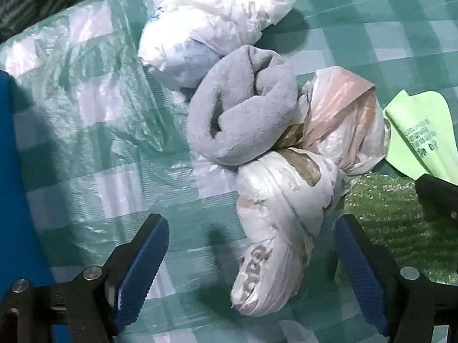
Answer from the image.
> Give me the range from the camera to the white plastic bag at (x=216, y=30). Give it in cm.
About 12.6 cm from the camera.
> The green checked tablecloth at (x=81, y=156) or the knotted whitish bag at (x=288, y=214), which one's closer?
Pretty sure it's the knotted whitish bag.
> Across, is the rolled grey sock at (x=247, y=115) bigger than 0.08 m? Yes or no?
No.
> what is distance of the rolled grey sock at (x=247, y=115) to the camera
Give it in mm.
I'd estimate 120 mm.
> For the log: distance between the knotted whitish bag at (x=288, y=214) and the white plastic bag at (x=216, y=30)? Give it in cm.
Approximately 9.4 cm.
